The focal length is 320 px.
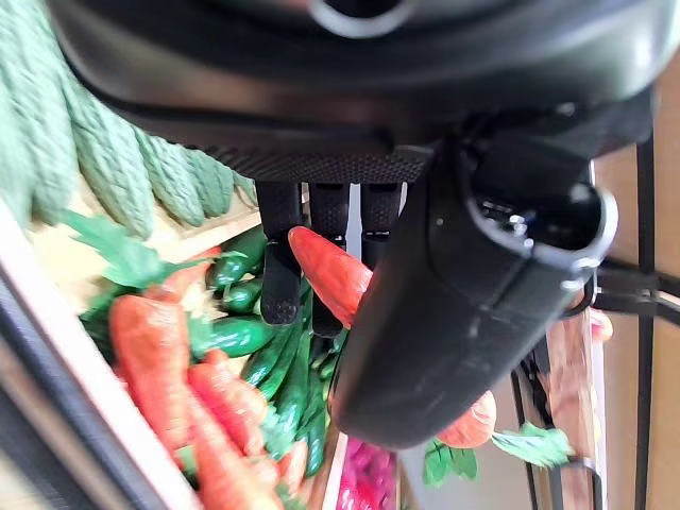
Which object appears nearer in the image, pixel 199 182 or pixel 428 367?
pixel 428 367

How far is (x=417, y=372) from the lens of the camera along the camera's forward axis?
0.221ft

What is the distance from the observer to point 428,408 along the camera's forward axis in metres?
0.072

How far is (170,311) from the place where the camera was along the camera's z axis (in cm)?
20.6

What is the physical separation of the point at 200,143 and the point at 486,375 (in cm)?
7.3

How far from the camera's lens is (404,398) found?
7.3 centimetres

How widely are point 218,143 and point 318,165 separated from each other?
2.5 centimetres

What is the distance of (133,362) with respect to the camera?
19.2 cm

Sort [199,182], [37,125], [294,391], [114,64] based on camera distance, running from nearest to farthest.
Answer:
1. [114,64]
2. [37,125]
3. [199,182]
4. [294,391]

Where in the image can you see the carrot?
(329, 270)

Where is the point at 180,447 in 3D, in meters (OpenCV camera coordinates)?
(-0.120, 0.121, 0.218)

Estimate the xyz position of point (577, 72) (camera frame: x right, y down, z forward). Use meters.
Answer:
(0.029, -0.026, 0.043)

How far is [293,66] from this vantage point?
0.045 m

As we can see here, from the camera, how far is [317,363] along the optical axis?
0.518m

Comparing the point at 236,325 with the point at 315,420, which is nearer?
the point at 236,325

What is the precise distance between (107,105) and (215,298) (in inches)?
12.79

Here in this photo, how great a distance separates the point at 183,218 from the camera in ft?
1.080

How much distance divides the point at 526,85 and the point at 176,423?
259 mm
